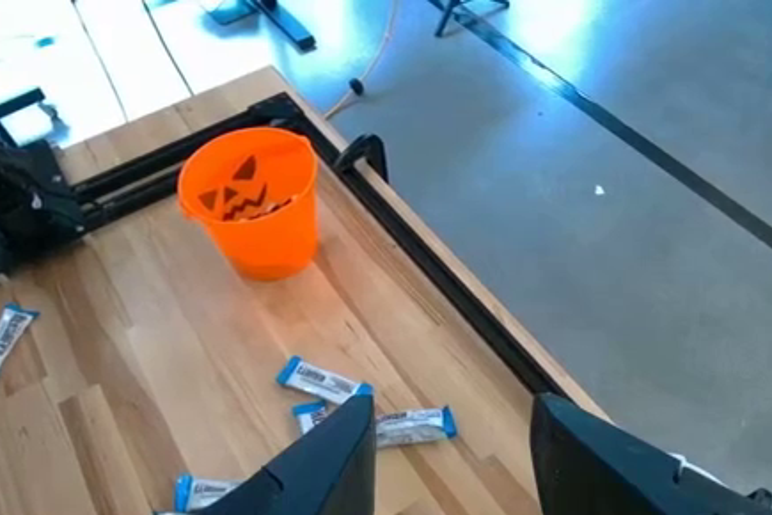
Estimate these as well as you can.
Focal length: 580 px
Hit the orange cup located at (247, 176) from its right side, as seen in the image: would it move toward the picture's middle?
no
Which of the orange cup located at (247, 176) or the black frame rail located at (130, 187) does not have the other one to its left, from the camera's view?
the black frame rail
